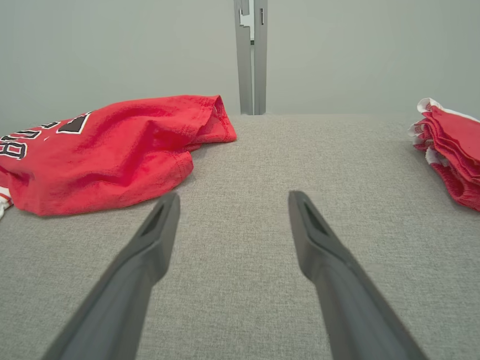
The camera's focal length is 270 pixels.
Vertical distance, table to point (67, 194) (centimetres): 2.2
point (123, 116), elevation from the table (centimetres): 5.3
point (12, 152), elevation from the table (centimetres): 3.9
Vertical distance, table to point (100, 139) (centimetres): 4.5
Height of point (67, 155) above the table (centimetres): 4.7
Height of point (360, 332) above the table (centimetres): 14.6
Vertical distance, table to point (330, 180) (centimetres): 0.0
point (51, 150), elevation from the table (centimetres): 5.2
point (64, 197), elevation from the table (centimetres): 2.0
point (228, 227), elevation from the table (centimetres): 0.0
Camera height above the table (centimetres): 21.3
